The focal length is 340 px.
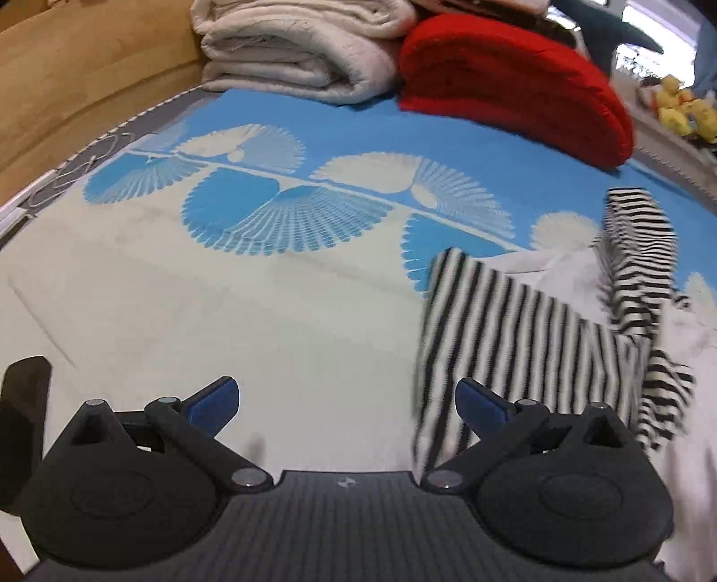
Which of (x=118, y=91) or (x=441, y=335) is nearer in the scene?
(x=441, y=335)

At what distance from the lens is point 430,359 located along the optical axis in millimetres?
248

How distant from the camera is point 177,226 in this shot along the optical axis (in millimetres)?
367

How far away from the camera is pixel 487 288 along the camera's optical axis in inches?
11.05

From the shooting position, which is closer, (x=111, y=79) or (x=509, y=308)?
(x=509, y=308)

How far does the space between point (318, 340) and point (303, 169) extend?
290 mm

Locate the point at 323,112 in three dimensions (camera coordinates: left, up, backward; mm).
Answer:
(54, 400, -628)

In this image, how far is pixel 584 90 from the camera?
44.9cm

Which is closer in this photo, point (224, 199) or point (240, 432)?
point (240, 432)

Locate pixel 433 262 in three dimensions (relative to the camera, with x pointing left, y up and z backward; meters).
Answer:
(-0.081, 0.037, -0.316)

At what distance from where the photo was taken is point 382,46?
605 millimetres

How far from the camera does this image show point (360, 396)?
0.24 meters

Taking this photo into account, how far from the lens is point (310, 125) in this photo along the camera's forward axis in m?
0.58

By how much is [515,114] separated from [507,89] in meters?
0.06

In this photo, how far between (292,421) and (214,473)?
0.17m

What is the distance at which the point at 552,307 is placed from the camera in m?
0.27

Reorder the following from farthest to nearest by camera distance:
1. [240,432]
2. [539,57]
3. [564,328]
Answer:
[539,57] > [564,328] > [240,432]

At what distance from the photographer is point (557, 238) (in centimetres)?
38.1

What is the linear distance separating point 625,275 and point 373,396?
1.080 ft

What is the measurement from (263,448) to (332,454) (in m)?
0.05

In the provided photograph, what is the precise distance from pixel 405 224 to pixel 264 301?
184 millimetres

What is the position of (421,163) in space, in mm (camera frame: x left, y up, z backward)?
(-113, 216, -484)

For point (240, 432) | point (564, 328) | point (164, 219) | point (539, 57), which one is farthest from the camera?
point (539, 57)
